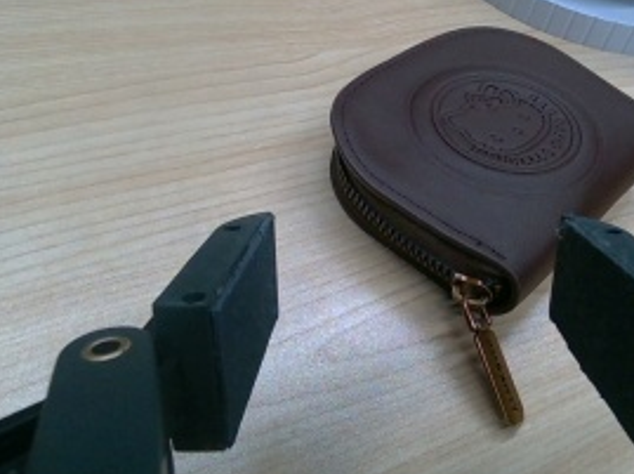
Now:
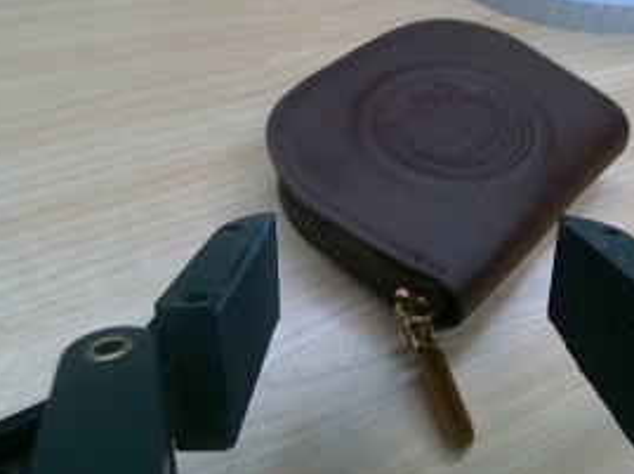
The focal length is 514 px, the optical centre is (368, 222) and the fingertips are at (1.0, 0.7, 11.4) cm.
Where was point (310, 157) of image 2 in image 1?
[372, 144]
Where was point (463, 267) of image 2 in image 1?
[520, 255]
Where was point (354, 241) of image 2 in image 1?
[416, 225]
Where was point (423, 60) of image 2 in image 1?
[474, 63]
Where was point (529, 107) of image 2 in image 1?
[575, 113]
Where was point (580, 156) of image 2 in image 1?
[623, 161]
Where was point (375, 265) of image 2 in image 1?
[435, 249]
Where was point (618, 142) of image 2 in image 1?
out of view
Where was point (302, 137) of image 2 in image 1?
[365, 126]
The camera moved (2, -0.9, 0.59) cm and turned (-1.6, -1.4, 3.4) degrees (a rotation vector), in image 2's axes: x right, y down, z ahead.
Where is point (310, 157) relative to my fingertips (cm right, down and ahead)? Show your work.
In image 1: (372, 144)
Lens distortion: small
Corrected for the turn = (372, 144) rotated by (1.6, 1.4, -3.4) degrees = (380, 129)
Shift in x = 380 - 310 = 70 px
Pixels from centre = 380 - 368 = 12 px
Depth = (focal length · move right - pixels from centre · move ahead) / shift = (514 · 2 - 12 · 0.59) / 70 = (1028 - 7.08) / 70 = 1020.92 / 70 = 14.6 cm
Right of the camera = (x - centre x) · depth / focal length = (310 - 368) · 14.6 / 514 = -1.6 cm
Down from the camera = (y - centre y) · depth / focal length = (157 - 222) · 14.6 / 514 = -1.8 cm
Offset = (right, down, depth) - fingertips = (-1.6, -1.8, 14.6) - (1.0, 0.7, 11.4) = (-2.6, -2.5, 3.2) cm
Between the fingers? no
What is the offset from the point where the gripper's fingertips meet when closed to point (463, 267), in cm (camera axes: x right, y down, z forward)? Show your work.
In image 1: (520, 255)
Lens distortion: small
Corrected for the turn = (520, 255) rotated by (1.6, 1.4, -3.4) degrees = (535, 231)
Shift in x = 535 - 463 = 72 px
Pixels from centre = 535 - 368 = 167 px
Depth = (focal length · move right - pixels from centre · move ahead) / shift = (514 · 2 - 167 · 0.59) / 72 = (1028 - 98.53) / 72 = 929.47 / 72 = 12.9 cm
Right of the camera = (x - centre x) · depth / focal length = (463 - 368) · 12.9 / 514 = 2.4 cm
Down from the camera = (y - centre y) · depth / focal length = (267 - 222) · 12.9 / 514 = 1.1 cm
Offset = (right, down, depth) - fingertips = (2.4, 1.1, 12.9) - (1.0, 0.7, 11.4) = (1.4, 0.4, 1.5) cm
Between the fingers? maybe
